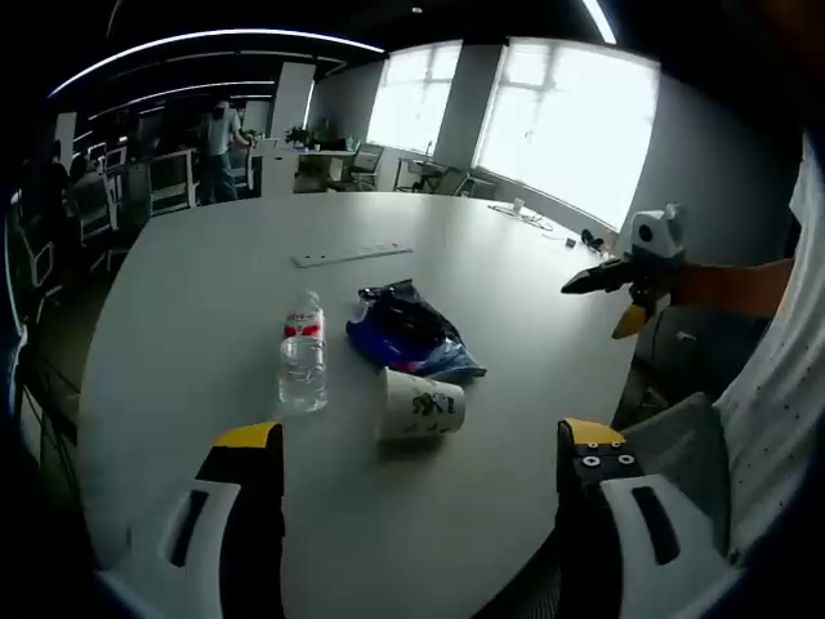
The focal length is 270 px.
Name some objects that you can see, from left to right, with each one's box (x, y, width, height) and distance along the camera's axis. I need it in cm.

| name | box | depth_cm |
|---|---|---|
| gray chair | [228, 148, 26, 43] | 219.2 |
| white desk | [253, 148, 101, 51] | 247.1 |
| clear plastic water bottle | [278, 291, 49, 122] | 25.1 |
| green potted plant | [286, 125, 25, 22] | 281.1 |
| white power strip | [293, 242, 119, 26] | 52.3 |
| gray chair | [329, 144, 55, 47] | 284.9 |
| blue plastic bag | [347, 280, 140, 102] | 34.7 |
| white paper cup | [375, 369, 90, 71] | 23.5 |
| gray chair | [433, 168, 36, 28] | 168.7 |
| gray chair | [461, 174, 37, 26] | 244.3 |

